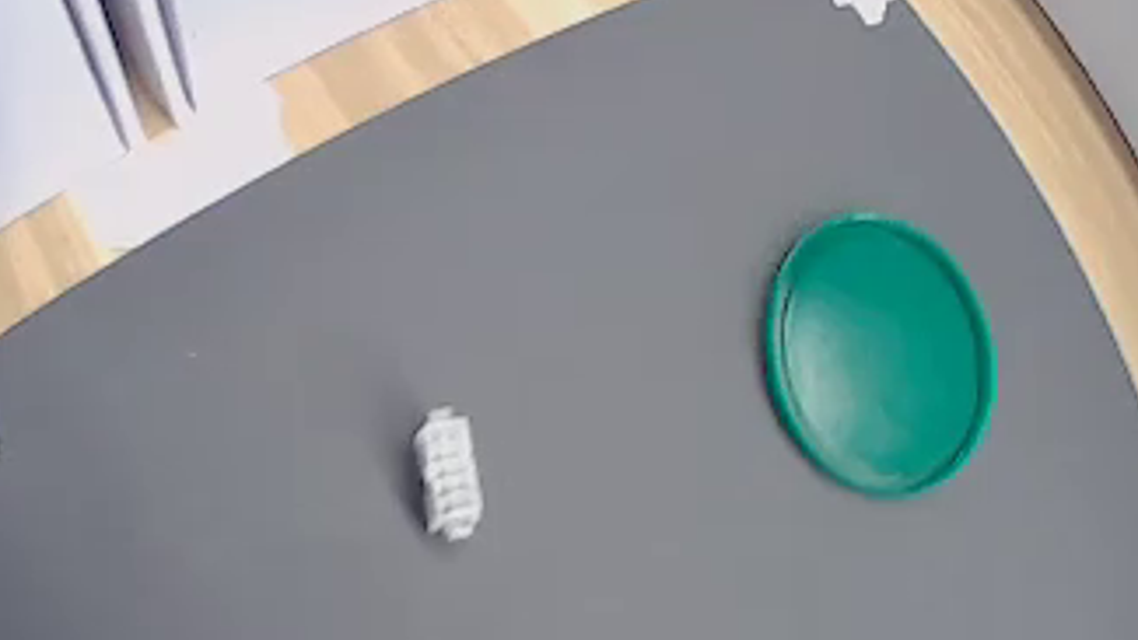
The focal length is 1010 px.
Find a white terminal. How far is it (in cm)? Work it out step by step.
Pixel: (449, 473)
Opposite edges: (438, 407), (455, 542)
Size in the image = sqrt((455 - 438)^2 + (542 - 407)^2) = 136 px
True size ≈ 3.2 cm
Depth = focal length * true size / size in the image = 1010 * 3.2 / 136 = 23.8 cm
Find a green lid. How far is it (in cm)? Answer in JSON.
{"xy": [880, 351], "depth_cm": 26.7}
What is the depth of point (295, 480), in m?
0.252
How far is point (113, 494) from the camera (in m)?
0.249
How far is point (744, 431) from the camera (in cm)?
26.2
